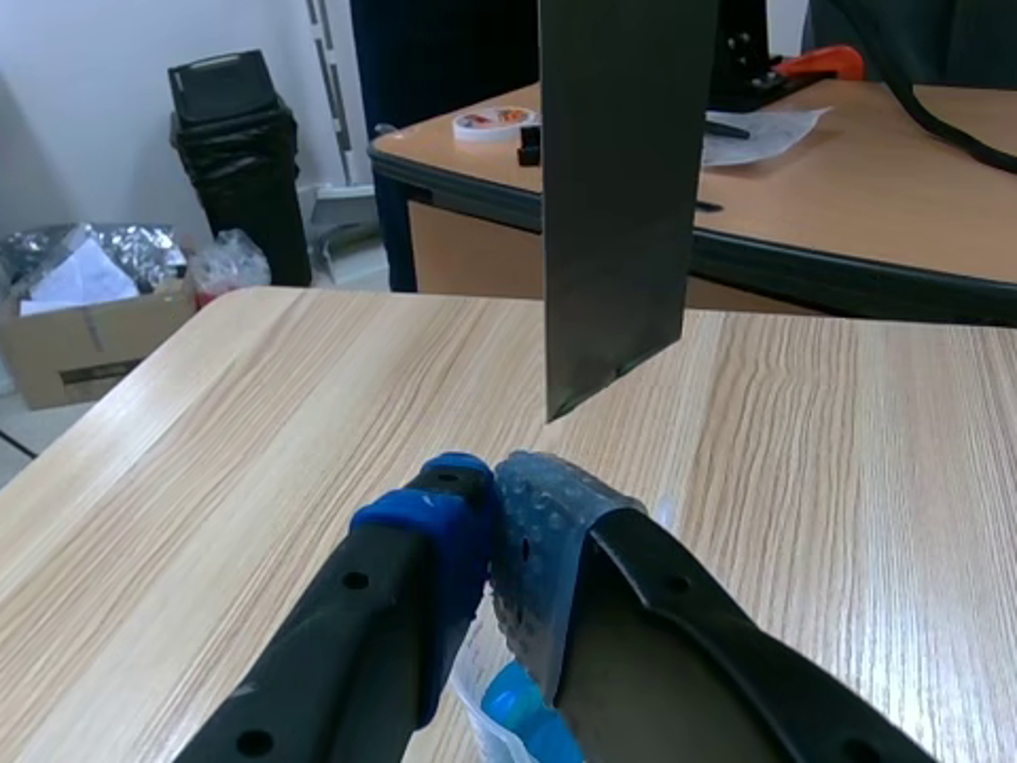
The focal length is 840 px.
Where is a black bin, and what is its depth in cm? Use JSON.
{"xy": [232, 132], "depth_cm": 208.3}
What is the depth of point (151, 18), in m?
2.075
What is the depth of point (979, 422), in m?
0.441
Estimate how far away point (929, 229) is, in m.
0.575
